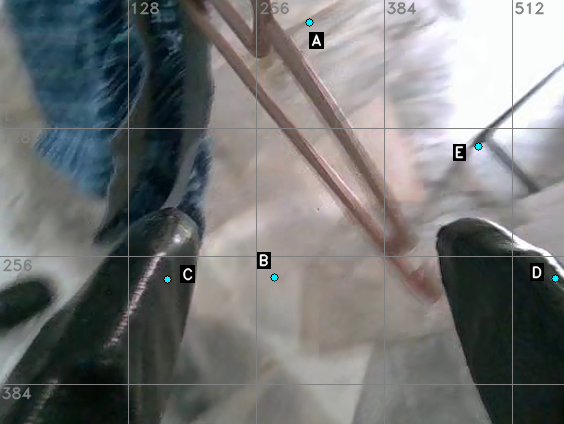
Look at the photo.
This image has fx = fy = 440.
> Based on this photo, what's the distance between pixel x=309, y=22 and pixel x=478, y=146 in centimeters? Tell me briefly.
Straight line: 56.8 centimetres.
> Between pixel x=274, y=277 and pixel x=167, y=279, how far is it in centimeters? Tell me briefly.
Just about 78.3 centimetres.
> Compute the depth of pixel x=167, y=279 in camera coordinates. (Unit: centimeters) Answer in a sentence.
It's about 7.7 centimetres away.
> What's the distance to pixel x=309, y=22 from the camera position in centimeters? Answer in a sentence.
I'd estimate 123.3 centimetres.
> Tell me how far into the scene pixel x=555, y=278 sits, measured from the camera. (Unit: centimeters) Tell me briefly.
Roughly 6.8 centimetres from the viewpoint.
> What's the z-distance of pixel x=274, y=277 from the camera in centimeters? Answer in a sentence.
I'd estimate 85.2 centimetres.
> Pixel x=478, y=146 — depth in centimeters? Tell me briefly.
Close to 116.6 centimetres.
